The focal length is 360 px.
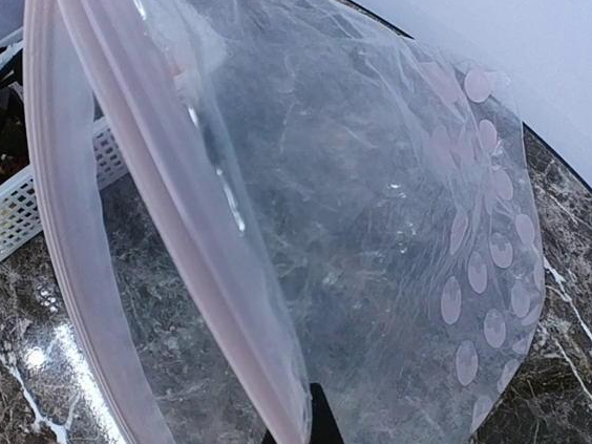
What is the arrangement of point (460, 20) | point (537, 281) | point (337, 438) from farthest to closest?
1. point (460, 20)
2. point (537, 281)
3. point (337, 438)

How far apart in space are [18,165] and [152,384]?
21.8 cm

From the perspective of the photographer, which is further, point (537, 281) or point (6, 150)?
point (537, 281)

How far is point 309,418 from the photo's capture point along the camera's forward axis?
0.074 metres

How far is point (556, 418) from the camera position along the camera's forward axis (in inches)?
9.03

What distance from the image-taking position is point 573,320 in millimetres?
271

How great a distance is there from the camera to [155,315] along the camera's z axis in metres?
0.271

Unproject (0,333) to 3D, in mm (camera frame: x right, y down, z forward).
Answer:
(-280, 106, 250)

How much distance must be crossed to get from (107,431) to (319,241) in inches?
9.38

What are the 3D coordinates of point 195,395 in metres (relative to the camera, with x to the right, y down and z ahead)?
(-0.076, 0.131, 0.243)

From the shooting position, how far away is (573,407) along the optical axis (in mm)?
232

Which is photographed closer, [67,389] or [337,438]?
[337,438]

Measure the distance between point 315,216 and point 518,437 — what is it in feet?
0.871

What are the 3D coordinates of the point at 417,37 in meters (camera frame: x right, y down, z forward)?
(0.182, -0.277, 0.471)

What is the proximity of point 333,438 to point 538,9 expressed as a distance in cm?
46.5

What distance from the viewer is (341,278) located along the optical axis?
0.292m

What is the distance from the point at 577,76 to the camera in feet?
1.008

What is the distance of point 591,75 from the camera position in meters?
0.291

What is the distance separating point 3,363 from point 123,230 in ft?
0.585

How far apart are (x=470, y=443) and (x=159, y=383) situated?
250 millimetres

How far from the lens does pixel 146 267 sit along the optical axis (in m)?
0.289

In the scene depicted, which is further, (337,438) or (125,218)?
(125,218)

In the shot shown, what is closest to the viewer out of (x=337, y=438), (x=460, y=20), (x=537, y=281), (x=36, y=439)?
(x=337, y=438)
